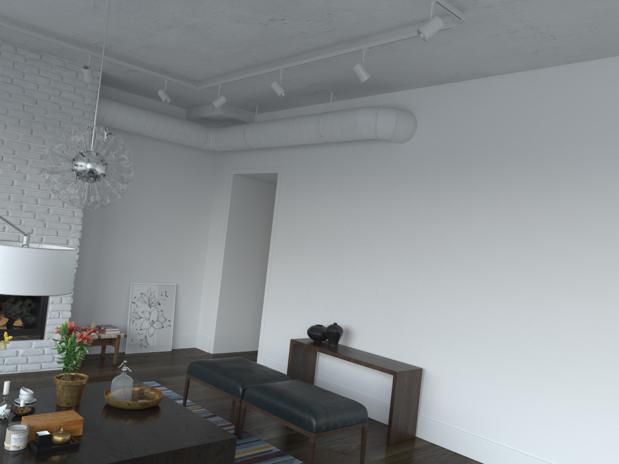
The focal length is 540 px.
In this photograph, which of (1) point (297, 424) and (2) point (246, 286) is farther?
(2) point (246, 286)

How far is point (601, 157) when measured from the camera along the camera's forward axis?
3931 mm

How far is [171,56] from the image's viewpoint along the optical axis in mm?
5046

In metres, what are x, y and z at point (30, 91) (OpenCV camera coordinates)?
(-2.76, -1.39, 5.30)

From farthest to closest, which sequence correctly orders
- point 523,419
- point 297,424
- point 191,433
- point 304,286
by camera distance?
1. point 304,286
2. point 523,419
3. point 297,424
4. point 191,433

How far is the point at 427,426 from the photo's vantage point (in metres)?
4.74

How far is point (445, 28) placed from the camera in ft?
11.8

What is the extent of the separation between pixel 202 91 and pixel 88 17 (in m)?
1.96

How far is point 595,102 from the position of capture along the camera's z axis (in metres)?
4.00

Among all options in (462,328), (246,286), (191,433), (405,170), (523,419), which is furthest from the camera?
(246,286)

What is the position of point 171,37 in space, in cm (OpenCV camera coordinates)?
(-116, -165, 454)

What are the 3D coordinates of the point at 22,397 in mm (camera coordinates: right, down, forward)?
(-1775, 1023, 3318)

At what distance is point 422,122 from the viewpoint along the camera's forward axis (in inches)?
201

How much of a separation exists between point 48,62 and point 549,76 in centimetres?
471

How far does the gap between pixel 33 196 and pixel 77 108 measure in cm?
103

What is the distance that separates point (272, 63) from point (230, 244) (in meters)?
3.03

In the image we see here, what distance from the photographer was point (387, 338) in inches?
203

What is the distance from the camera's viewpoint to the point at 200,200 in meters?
7.40

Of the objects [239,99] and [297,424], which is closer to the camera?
[297,424]

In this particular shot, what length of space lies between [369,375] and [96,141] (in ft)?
10.9

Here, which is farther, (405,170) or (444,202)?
(405,170)

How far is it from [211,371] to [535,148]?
3.27 meters

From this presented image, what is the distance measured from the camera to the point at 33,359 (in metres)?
5.47
